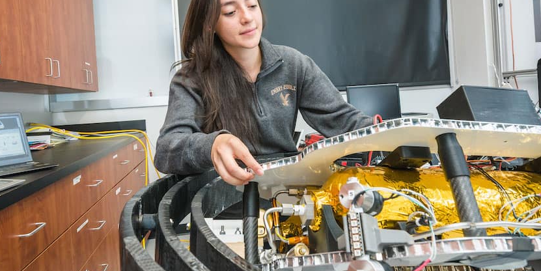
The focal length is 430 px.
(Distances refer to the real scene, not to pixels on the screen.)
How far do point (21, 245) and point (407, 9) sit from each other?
3.52 m

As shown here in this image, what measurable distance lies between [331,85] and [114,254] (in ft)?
5.44

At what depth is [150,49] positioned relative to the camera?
11.6 ft

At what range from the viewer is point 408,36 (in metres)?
3.77

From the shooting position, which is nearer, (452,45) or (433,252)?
(433,252)

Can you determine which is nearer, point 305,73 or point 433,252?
point 433,252

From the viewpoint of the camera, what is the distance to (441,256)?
38 centimetres

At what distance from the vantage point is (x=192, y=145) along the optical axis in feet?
2.44

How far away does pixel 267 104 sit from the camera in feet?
3.57

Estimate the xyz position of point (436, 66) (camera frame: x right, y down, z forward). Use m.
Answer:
(1.48, -0.62, 3.81)

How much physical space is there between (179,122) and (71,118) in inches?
112

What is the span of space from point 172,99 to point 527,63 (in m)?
3.33

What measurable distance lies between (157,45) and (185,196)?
121 inches

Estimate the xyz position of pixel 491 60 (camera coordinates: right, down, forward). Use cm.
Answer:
(177, -60, 344)

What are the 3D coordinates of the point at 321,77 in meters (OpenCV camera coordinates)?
(0.15, -0.16, 1.20)

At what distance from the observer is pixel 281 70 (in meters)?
1.13

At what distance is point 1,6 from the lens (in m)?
1.82

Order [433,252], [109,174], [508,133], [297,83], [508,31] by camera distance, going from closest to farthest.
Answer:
[433,252]
[508,133]
[297,83]
[109,174]
[508,31]

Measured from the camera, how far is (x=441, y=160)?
0.48 m

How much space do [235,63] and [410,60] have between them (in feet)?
10.1

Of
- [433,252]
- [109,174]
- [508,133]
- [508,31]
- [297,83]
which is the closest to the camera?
[433,252]

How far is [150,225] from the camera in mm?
523

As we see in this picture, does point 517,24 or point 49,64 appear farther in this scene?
point 517,24
